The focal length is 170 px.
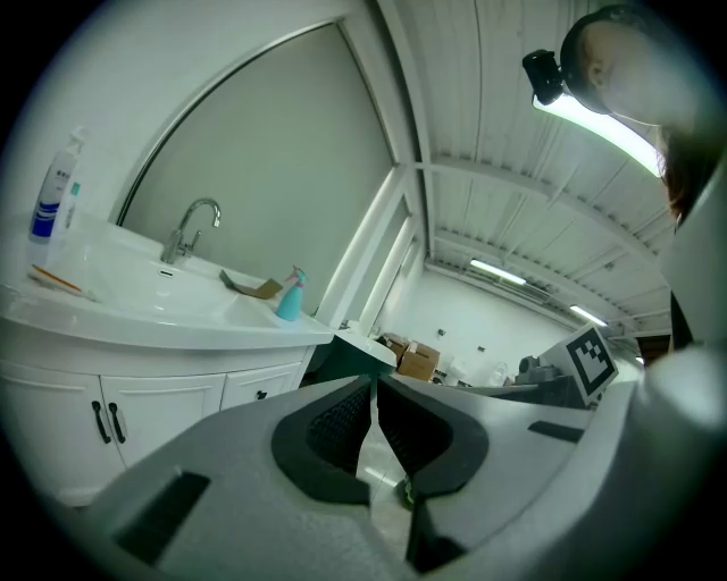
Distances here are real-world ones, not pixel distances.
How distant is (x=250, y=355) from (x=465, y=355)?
184.16 inches

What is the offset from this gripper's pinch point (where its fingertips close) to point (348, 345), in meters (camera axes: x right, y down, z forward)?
(-0.139, 0.337, 1.049)

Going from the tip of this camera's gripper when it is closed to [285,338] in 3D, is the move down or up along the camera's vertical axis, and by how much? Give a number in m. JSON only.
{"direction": "down", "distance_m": 0.084}

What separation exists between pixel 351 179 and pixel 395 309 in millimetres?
2749

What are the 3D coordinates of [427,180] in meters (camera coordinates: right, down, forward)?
(0.814, -1.465, 2.011)

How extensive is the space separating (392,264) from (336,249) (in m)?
1.291

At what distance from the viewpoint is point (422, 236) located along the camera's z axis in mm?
3353

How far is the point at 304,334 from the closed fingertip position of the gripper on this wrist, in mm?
460

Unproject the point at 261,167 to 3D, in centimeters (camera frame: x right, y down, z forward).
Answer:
(-56.9, -66.4, 72.7)

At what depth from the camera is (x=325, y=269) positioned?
61.55 inches

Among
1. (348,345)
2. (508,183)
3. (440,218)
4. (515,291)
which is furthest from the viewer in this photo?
(515,291)

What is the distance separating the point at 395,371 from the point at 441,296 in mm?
2400

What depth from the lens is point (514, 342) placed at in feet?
11.476

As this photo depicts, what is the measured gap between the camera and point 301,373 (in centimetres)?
63.3

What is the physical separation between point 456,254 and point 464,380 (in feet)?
10.064

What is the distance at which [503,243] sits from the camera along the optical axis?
2619 mm

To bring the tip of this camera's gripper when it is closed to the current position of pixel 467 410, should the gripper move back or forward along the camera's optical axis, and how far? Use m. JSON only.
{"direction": "back", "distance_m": 0.052}

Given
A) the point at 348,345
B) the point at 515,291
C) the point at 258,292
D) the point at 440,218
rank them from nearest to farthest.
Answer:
the point at 258,292 < the point at 348,345 < the point at 440,218 < the point at 515,291

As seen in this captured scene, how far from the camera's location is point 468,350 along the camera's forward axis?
3.844 meters

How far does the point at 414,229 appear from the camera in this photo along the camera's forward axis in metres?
2.724

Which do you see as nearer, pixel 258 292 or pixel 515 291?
pixel 258 292

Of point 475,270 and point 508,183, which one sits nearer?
point 508,183

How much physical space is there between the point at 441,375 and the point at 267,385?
4.398 meters

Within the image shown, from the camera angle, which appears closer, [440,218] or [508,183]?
[508,183]

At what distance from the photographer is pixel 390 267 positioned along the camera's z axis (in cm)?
268.0

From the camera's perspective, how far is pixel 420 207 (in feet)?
8.495

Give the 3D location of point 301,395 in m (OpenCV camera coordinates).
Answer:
(-0.033, 0.054, 0.076)
